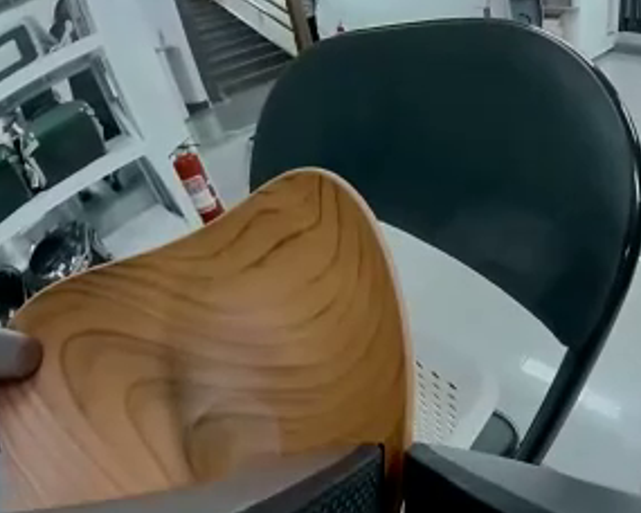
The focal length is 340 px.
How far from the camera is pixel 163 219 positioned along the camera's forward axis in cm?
170.1

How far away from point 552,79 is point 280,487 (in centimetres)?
24.3

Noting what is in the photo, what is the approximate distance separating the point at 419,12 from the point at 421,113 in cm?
468.7

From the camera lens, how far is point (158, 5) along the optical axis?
113.48 inches

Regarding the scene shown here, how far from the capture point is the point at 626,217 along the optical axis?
5.45 inches

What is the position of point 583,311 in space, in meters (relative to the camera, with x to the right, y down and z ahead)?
(0.156, 0.032, 0.163)

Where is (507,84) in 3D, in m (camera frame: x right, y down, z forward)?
(0.118, -0.117, 0.190)

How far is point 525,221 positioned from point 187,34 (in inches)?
160.18

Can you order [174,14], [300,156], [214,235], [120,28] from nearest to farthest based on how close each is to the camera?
[214,235], [300,156], [120,28], [174,14]

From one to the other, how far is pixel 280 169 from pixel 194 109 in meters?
3.760

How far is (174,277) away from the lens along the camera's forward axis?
178mm

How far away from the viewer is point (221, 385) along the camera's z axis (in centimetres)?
16.8

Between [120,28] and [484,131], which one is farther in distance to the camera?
[120,28]

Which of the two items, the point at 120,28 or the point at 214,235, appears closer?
the point at 214,235

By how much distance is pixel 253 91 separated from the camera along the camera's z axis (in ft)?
12.395

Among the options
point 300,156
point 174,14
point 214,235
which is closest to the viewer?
point 214,235

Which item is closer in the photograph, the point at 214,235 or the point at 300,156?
the point at 214,235

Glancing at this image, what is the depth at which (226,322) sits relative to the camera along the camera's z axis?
169 mm

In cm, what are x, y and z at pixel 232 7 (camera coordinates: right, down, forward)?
(-143.7, -367.6, 454.9)

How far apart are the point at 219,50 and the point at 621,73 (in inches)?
184.99

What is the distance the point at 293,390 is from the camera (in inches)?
5.89

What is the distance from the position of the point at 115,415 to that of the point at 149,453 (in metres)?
0.029

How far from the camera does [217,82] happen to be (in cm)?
370.7
